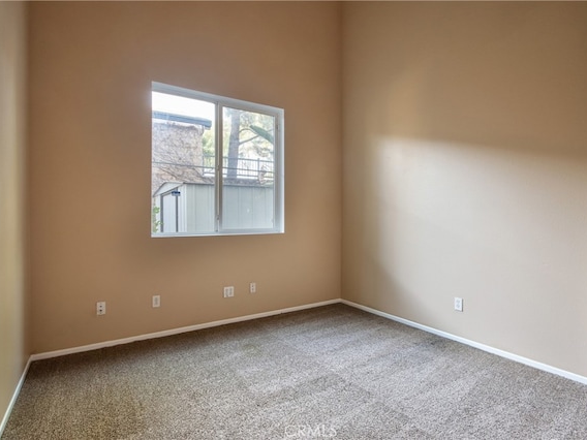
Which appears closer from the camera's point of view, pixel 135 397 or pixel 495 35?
pixel 135 397

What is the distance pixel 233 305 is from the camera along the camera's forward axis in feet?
11.5

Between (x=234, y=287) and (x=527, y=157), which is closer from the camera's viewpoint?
(x=527, y=157)

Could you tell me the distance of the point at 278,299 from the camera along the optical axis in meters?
3.82

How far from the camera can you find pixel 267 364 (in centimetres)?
257

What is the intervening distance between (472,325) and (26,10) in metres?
4.23

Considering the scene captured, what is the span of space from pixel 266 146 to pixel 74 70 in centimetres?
186

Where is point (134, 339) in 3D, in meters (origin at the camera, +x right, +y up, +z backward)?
(-1.38, -1.04, -2.97)

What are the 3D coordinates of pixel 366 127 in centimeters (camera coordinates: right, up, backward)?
(82, 104, -390)

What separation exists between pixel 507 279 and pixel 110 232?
3.24 meters

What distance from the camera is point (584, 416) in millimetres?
1946

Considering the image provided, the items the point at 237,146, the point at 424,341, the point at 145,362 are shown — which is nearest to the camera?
the point at 145,362

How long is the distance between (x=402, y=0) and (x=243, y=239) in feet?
9.45

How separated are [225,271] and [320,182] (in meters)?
1.53

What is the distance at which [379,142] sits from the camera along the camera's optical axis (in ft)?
12.3

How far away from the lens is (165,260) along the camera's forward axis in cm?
312

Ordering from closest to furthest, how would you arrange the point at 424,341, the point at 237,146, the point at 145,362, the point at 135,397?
1. the point at 135,397
2. the point at 145,362
3. the point at 424,341
4. the point at 237,146

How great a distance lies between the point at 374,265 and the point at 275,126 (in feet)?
6.27

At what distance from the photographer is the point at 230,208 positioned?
3.60 metres

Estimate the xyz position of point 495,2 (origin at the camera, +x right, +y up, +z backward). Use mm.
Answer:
(1567, 1691, -2711)

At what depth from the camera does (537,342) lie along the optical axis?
2.56 m

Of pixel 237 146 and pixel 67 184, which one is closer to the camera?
pixel 67 184

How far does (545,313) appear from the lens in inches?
99.4
